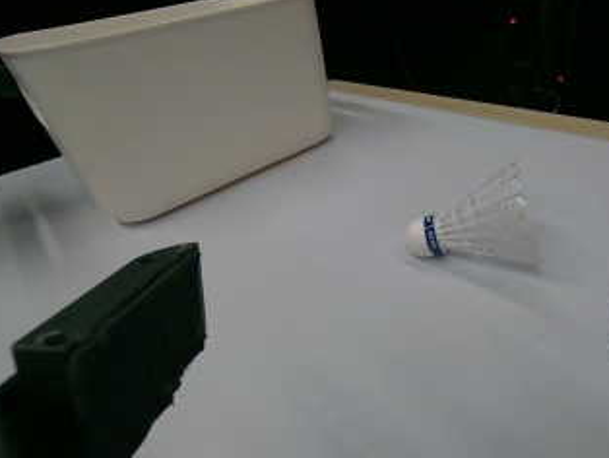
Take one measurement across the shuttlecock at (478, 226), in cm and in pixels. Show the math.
Real size ≈ 7.7 cm
Opposite edges: (407, 247), (529, 213)
Size in the image = √((529 - 407)² + (247 - 213)²) = 127 px
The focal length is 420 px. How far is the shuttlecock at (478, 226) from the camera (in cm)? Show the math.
Depth = focal length · real size / size in the image = 420 · 7.7 / 127 = 25.5 cm
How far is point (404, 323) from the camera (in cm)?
22.8
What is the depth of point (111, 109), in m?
0.310
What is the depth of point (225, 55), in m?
0.348
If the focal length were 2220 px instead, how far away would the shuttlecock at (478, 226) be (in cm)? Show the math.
Depth = focal length · real size / size in the image = 2220 · 7.7 / 127 = 134.6 cm
